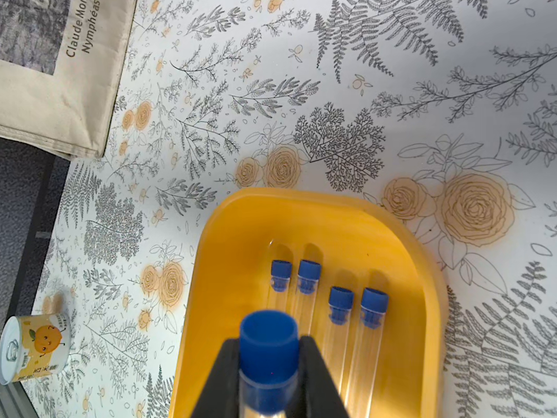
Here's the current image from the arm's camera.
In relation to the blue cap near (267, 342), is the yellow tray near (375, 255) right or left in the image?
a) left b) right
b
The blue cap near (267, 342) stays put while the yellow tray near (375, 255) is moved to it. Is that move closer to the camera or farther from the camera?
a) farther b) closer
b
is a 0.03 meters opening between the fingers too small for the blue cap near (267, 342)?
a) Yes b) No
b
